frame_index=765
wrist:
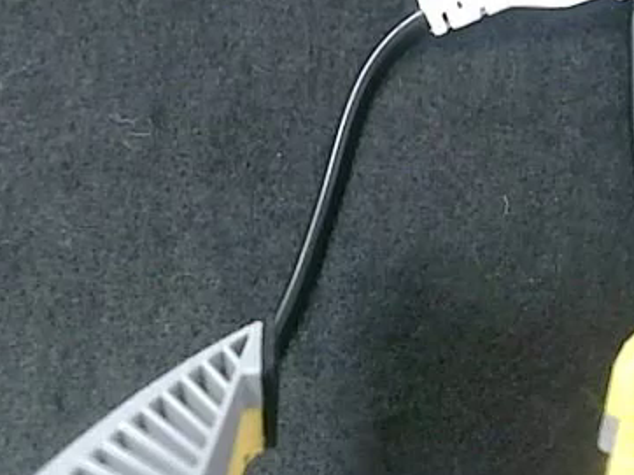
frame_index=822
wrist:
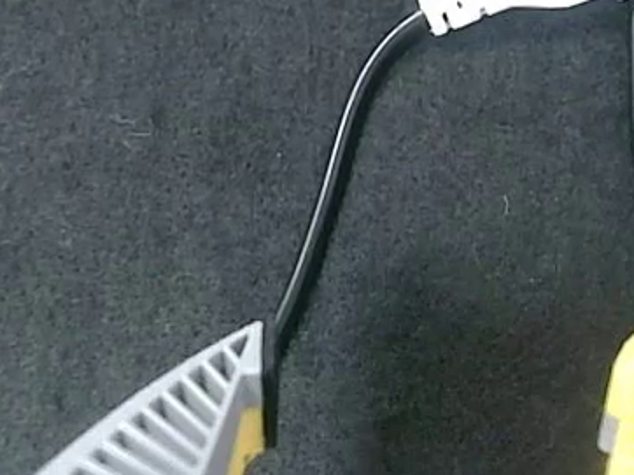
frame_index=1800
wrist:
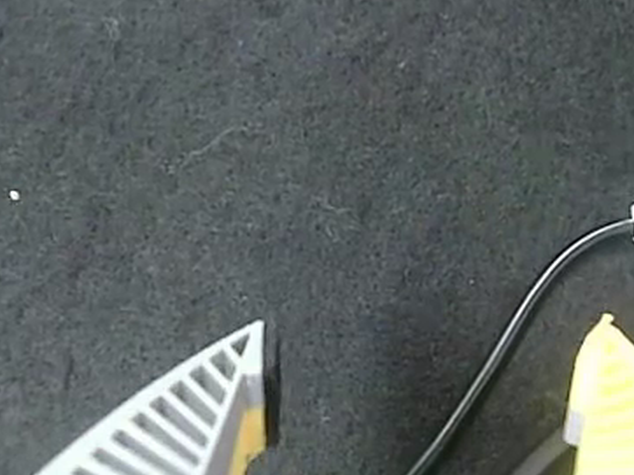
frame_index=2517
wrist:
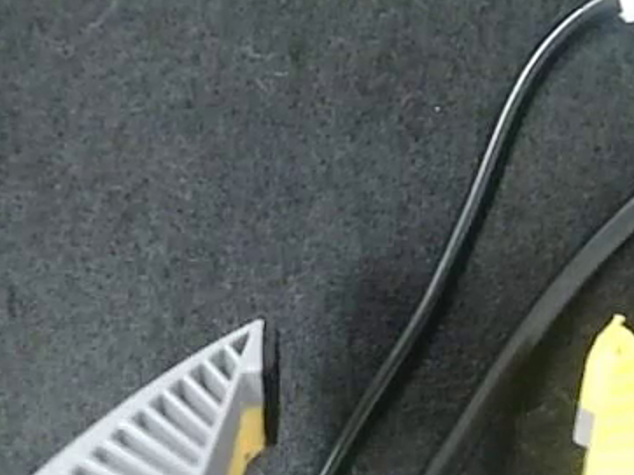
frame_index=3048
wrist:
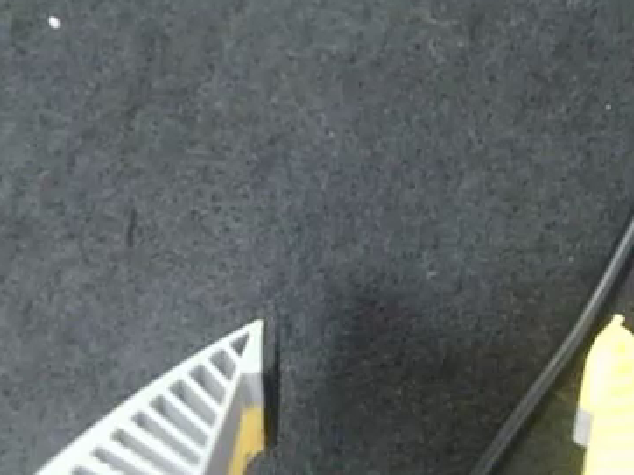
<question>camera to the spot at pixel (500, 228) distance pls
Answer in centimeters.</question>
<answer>13.9cm, roughly.</answer>
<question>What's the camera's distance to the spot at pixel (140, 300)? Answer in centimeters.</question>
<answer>It's roughly 14.7cm from the lens.</answer>
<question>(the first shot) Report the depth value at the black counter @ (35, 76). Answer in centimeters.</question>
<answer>I'd say 16.9cm.</answer>
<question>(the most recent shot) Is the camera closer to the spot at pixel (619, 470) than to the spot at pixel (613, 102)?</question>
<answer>yes</answer>
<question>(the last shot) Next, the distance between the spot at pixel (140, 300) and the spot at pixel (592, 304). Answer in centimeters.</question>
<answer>The distance is about 8.0cm.</answer>
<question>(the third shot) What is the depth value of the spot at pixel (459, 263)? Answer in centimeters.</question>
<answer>Looks like 16.6cm.</answer>
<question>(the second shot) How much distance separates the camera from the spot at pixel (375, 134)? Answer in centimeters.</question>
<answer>16.2cm.</answer>
